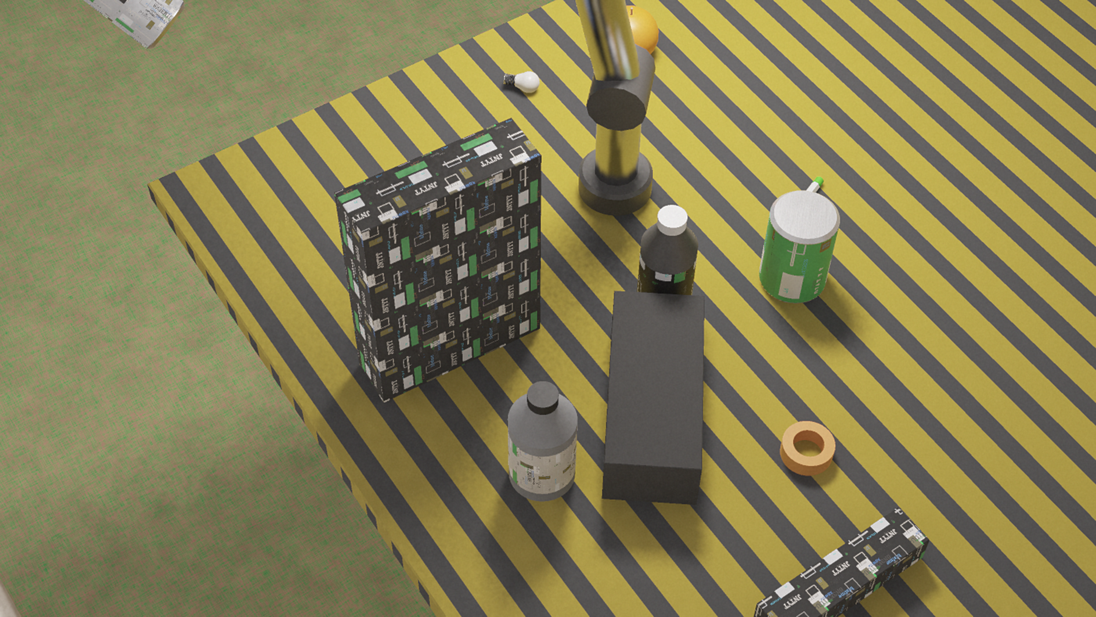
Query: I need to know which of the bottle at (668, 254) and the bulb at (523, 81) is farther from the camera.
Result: the bulb
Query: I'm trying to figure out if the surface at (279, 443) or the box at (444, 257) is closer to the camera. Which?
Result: the box at (444, 257)
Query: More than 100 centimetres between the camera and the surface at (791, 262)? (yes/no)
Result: yes
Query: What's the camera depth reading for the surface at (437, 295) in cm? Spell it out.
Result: one hundred sixty centimetres
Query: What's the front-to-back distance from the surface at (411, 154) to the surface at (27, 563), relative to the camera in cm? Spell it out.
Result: fifty-six centimetres
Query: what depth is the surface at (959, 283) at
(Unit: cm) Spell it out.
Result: one hundred seventy-nine centimetres
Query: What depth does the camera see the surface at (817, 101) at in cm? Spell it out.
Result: one hundred ninety-six centimetres
